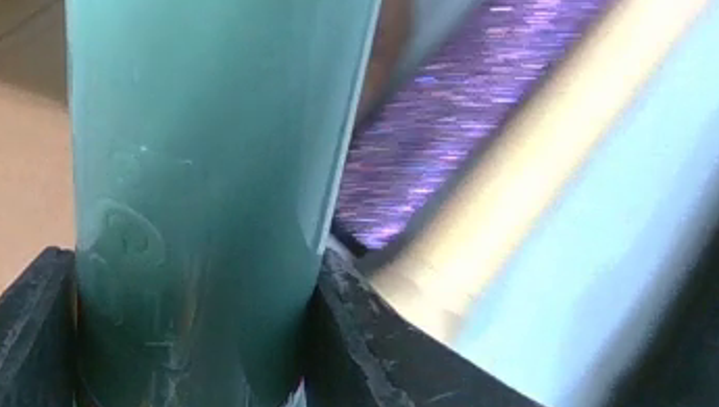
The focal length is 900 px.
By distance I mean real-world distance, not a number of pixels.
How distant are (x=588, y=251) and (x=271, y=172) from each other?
1.009 ft

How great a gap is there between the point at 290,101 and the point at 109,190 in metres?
0.025

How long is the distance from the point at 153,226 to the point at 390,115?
0.917 feet

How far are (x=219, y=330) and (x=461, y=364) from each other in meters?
0.030

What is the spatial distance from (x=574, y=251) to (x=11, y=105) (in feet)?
0.800

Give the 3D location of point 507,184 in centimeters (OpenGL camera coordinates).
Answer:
(5.5, 0.8, -36.6)

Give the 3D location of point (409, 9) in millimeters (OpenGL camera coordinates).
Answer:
(21, 89, -417)

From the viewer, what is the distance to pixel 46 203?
36.6 centimetres

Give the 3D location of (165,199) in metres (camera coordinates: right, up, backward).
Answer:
(-0.022, 0.000, -0.098)

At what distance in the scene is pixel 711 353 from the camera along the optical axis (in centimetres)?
33.9

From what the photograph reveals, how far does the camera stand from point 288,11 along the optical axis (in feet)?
0.280

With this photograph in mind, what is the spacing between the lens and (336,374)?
0.365 feet

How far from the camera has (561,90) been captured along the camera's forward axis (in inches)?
14.54

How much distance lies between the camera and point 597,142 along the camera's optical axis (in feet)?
1.231

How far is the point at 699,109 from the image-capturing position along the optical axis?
0.384m

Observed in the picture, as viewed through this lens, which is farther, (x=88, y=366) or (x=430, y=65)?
(x=430, y=65)

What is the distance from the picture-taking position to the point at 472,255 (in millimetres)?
363

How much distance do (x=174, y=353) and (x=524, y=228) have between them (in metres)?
0.272

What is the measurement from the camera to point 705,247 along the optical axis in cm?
35.3
